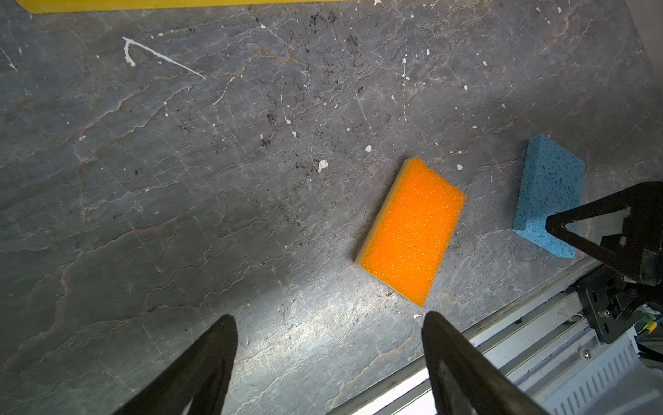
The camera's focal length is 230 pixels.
Question: Operator question: is the light blue sponge at pixel (545, 193) on the right of the gripper? (yes/no)
Answer: Yes

Question: Operator question: is the orange sponge at pixel (410, 232) on the right of the gripper? (yes/no)
Answer: Yes

Question: How far should the end effector advance along its axis to be level with the orange sponge at pixel (410, 232)?
Answer: Approx. 11.7cm

Question: With 40cm more along my pointing direction, would I still be short of the light blue sponge at pixel (545, 193)? (yes/no)
Answer: No

